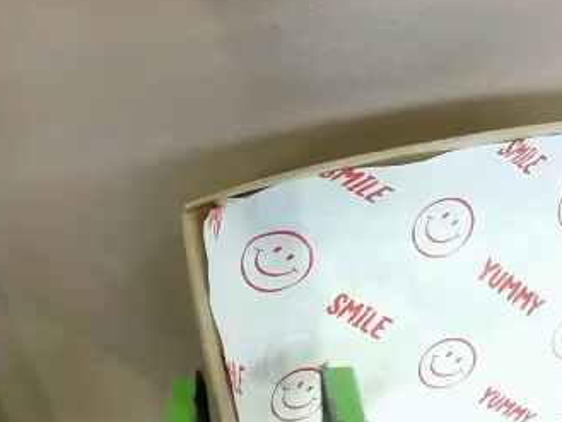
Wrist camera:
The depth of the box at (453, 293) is 16.8 centimetres.
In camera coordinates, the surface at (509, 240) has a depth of 16.5 centimetres.
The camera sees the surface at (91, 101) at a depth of 14.2 centimetres.
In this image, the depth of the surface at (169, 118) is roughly 14.5 centimetres.
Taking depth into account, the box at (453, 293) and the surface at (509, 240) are 2.2 centimetres apart.
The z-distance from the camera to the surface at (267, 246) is 14.9 centimetres.
